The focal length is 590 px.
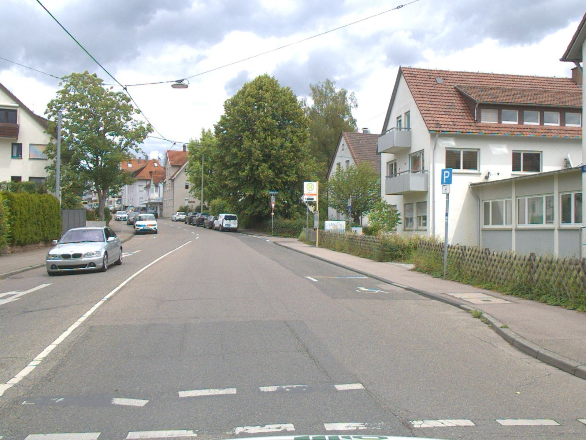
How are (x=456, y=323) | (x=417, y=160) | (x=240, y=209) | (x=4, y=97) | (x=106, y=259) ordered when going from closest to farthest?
(x=456, y=323)
(x=106, y=259)
(x=417, y=160)
(x=4, y=97)
(x=240, y=209)

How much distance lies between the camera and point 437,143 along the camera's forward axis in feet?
109

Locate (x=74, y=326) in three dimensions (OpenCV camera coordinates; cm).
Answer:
(-326, 151, 894)

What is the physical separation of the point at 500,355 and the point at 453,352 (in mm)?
541

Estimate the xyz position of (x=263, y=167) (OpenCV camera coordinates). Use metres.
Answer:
(-2.91, -5.04, 59.10)

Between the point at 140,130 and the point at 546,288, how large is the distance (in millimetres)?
45803

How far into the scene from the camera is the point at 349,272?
711 inches

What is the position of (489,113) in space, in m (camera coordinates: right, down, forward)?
(11.54, -5.92, 34.32)

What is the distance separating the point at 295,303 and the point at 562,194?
64.1 ft

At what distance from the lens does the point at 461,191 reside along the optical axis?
33.6 metres

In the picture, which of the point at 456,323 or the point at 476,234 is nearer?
the point at 456,323

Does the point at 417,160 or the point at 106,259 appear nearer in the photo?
the point at 106,259

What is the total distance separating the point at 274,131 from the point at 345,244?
35391 mm

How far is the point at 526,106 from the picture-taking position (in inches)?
1360

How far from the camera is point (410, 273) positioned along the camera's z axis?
56.6 ft

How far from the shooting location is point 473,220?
111 feet

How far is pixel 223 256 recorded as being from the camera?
24843mm

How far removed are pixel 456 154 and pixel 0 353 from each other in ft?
113

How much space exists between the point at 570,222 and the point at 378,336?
2167 cm

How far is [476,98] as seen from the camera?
34.6 meters

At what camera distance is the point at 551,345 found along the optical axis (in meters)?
7.16

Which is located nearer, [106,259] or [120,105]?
[106,259]

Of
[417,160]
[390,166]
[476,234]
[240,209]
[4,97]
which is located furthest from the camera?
[240,209]
